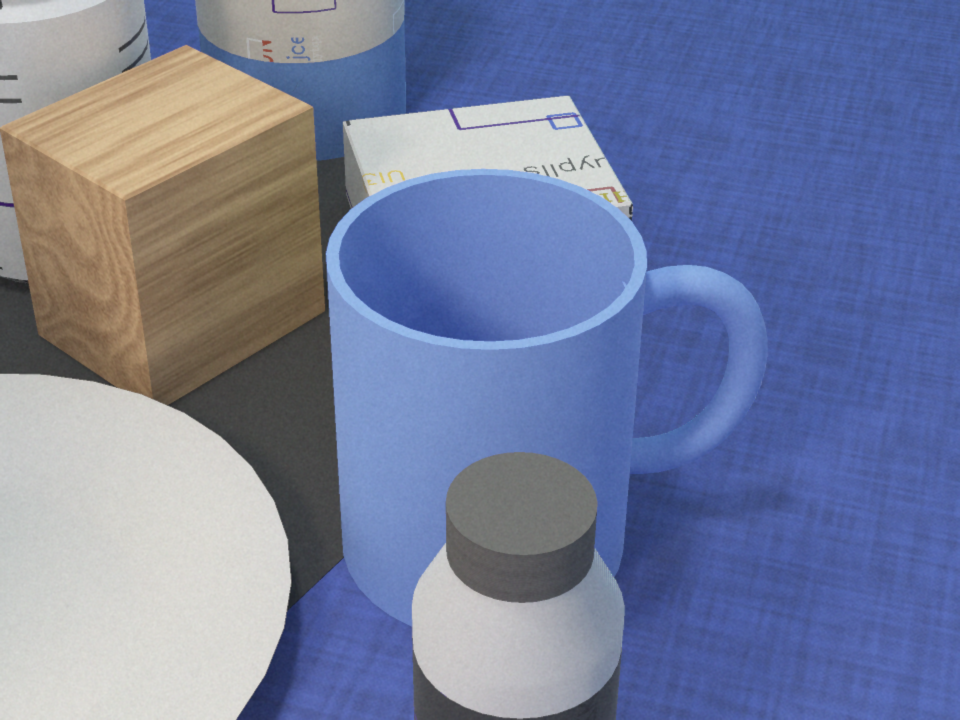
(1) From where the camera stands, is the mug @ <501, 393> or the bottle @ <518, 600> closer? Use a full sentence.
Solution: Between the mug @ <501, 393> and the bottle @ <518, 600>, the one more in the foreground is the bottle.
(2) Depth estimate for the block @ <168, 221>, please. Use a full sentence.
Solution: The photo places the block @ <168, 221> at a depth of 47.3 centimetres.
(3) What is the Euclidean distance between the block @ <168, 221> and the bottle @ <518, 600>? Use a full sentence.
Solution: The actual distance between the block @ <168, 221> and the bottle @ <518, 600> is close to 19.1 centimetres.
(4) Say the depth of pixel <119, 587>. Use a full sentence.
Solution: Pixel <119, 587> appears at a camera distance of 44.1 centimetres.
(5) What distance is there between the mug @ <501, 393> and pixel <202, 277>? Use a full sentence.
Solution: In the real scene, the mug @ <501, 393> and pixel <202, 277> are separated by 14.3 centimetres, point to point.
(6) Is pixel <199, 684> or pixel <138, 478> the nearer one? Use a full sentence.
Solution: Between pixel <199, 684> and pixel <138, 478>, the one that comes first in depth is pixel <199, 684>.
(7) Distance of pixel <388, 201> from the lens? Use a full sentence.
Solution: From the look of it, pixel <388, 201> is 42.7 centimetres from the camera.
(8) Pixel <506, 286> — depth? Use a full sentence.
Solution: The photo places pixel <506, 286> at a depth of 45.4 centimetres.
